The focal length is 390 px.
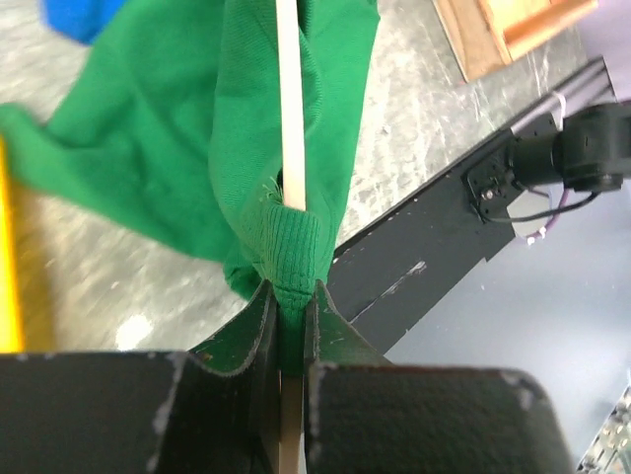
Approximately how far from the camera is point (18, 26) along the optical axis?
0.855 feet

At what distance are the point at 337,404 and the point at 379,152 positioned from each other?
1.284ft

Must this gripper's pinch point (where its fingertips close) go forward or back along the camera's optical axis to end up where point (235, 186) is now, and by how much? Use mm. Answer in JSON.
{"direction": "forward", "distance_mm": 24}

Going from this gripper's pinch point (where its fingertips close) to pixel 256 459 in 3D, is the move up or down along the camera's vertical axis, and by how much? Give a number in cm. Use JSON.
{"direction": "down", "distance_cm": 2.4}

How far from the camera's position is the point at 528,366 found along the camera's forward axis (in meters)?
0.52

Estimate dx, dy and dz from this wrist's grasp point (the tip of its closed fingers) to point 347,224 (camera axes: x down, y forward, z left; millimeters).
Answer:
(-32, 237, -39)

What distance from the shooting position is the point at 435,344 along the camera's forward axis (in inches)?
17.23

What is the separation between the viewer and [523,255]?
0.51 metres

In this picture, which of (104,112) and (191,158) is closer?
(104,112)

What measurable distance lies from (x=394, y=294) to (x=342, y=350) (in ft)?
1.11

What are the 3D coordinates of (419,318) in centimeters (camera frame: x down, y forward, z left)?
(8.7, 42.5, -11.6)

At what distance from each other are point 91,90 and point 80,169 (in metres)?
0.06

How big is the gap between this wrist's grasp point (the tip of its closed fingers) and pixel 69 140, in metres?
0.20

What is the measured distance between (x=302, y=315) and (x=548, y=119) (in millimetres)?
568

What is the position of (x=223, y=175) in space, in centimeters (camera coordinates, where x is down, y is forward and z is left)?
(-2.9, 17.6, 4.1)

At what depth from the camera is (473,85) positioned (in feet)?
1.55

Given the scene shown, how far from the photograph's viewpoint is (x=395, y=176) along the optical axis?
0.41 metres

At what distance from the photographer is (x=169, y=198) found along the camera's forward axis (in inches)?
11.90

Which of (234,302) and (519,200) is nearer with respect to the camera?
(234,302)

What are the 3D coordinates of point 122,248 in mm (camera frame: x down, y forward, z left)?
(7, 291, 145)

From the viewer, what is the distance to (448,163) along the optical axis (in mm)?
451

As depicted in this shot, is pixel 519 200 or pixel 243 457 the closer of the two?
pixel 243 457

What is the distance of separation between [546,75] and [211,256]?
0.54 meters

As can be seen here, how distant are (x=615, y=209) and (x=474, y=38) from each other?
1.373 feet

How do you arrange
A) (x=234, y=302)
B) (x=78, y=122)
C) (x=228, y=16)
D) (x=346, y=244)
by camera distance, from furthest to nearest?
(x=346, y=244) > (x=234, y=302) > (x=78, y=122) > (x=228, y=16)

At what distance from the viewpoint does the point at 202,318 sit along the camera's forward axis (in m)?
0.32

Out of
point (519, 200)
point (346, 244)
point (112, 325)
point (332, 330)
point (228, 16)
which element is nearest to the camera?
point (332, 330)
